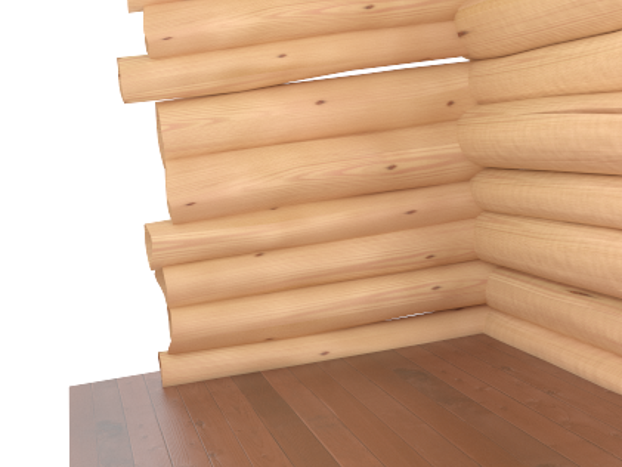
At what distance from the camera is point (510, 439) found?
21.7 ft

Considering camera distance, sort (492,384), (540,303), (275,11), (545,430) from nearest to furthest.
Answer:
(545,430)
(492,384)
(540,303)
(275,11)

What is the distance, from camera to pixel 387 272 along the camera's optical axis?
949cm

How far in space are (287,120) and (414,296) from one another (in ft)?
5.09

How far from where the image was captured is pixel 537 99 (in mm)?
8156

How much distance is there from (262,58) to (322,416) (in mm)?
2738

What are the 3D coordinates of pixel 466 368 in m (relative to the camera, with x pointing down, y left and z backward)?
(0.85, -0.99, -8.42)

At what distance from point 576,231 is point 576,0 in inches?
54.7

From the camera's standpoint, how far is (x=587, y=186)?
740 cm

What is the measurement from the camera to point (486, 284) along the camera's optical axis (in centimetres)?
951

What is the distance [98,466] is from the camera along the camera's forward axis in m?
7.25

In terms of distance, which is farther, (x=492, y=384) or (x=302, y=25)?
(x=302, y=25)

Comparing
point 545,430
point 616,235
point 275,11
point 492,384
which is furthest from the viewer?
point 275,11

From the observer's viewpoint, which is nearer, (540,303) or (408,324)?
(540,303)

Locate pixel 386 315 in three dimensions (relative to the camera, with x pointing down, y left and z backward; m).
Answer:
(0.58, -0.54, -9.45)

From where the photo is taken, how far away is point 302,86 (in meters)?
9.34

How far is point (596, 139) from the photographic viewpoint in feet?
22.7

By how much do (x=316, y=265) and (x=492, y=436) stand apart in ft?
9.39

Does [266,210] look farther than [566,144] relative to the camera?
Yes

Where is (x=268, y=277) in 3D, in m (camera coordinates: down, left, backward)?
(0.30, 0.30, -9.25)

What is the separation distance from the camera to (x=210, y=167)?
9118 millimetres

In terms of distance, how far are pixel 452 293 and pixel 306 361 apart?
116 cm

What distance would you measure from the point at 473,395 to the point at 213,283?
2.30 meters
